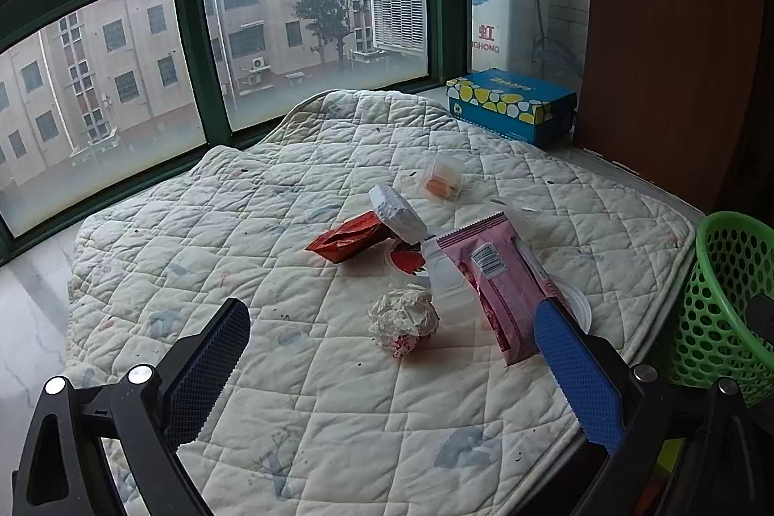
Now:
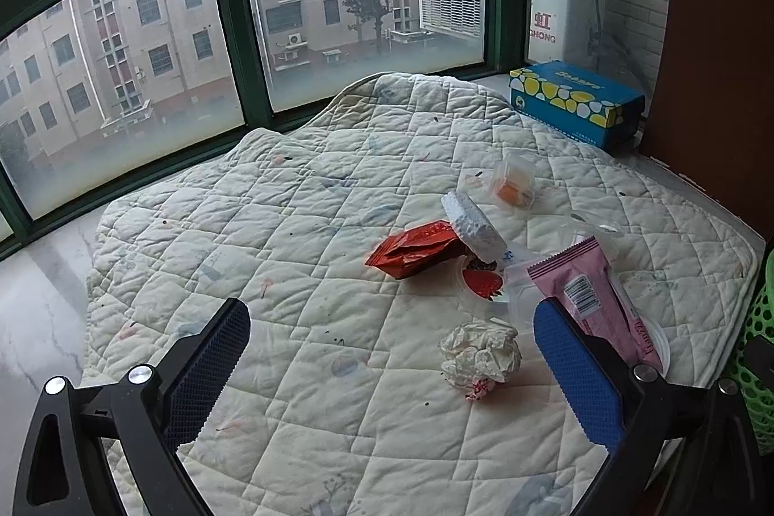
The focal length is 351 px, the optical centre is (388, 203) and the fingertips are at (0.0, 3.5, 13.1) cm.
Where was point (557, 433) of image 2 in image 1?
[482, 389]
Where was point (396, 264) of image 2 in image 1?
[331, 248]
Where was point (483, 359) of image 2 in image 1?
[400, 317]
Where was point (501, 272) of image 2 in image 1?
[425, 252]
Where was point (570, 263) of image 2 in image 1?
[478, 235]
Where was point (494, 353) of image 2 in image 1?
[408, 311]
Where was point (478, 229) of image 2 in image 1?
[397, 212]
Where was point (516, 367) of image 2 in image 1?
[431, 324]
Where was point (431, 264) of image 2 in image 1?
[362, 248]
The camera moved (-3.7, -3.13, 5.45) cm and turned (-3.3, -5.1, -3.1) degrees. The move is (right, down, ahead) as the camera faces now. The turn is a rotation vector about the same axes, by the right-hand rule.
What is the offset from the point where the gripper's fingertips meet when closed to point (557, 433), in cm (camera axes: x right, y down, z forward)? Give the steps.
Match in image 1: (482, 389)
Lens distortion: too large to triangulate
Estimated depth ≈ 20.1 cm
Right of the camera ≈ 12.9 cm
Down from the camera ≈ 17.6 cm
From the fingertips = (right, down, depth) − fingertips = (12.9, 17.6, 20.1) − (0.0, 3.5, 13.1) = (12.9, 14.1, 7.0) cm
Would closing now pinch that exact spot? no
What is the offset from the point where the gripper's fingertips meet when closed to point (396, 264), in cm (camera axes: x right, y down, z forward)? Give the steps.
Match in image 1: (331, 248)
Lens distortion: small
With the camera's turn undone = (331, 248) rotated by (3.3, 5.1, 3.1) degrees = (361, 225)
Parallax in y = 225 − 264 = -39 px
Pixels from centre = 225 − 203 = 22 px
Depth = (focal length × move down − pixels from centre × move ahead) / parallax = (351 × (-3.13) − 22 × 5.45) / (-39) = (-1098.63 − 119.9) / (-39) = -1218.53 / (-39) = 31.2 cm
Right of the camera = (x − centre x) × depth / focal length = (396 − 388) × 31.2 / 351 = 0.7 cm
Down from the camera = (y − centre y) × depth / focal length = (264 − 203) × 31.2 / 351 = 5.4 cm
From the fingertips = (right, down, depth) − fingertips = (0.7, 5.4, 31.2) − (0.0, 3.5, 13.1) = (0.7, 1.9, 18.1) cm
Would closing now pinch that exact spot? no
